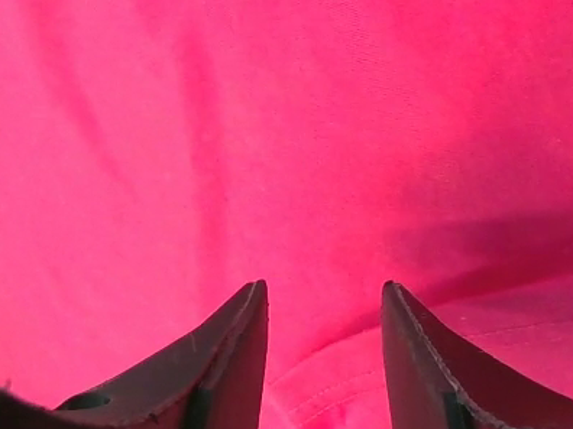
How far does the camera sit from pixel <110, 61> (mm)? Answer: 214 millimetres
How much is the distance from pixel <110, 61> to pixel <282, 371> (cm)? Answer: 13.3 centimetres
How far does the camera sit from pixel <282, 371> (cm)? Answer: 21.9 centimetres
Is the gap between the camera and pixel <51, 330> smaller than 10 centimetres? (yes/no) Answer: No
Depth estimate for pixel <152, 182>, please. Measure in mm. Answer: 224 millimetres
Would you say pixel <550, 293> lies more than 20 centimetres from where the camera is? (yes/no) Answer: No
